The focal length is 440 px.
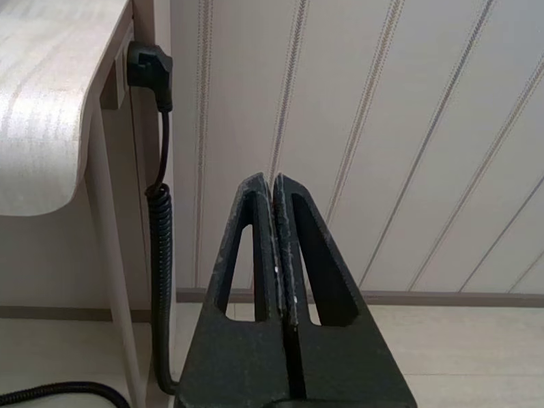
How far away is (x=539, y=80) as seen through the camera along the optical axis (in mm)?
663

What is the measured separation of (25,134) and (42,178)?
0.026 m

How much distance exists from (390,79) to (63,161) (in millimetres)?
526

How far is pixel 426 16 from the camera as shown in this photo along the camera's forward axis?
1.904 feet

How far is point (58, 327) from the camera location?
0.967 metres

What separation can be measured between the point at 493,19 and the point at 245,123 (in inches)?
14.22

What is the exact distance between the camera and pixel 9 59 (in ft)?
0.797

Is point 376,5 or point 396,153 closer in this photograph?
point 376,5

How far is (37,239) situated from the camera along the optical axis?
2.563 feet

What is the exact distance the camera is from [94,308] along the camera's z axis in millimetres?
972

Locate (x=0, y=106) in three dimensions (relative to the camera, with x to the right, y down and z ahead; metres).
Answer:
(-0.138, -0.050, 0.211)

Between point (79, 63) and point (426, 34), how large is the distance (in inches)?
19.38

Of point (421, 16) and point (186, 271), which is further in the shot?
point (186, 271)

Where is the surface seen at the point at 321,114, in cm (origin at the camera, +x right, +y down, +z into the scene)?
(7.5, -13.7, 68.5)

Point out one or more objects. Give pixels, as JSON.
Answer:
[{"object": "coiled black cable", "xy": [162, 243]}]

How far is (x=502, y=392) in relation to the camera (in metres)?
1.008

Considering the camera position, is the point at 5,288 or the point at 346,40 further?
the point at 5,288

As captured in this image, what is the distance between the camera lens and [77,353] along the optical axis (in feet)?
3.068
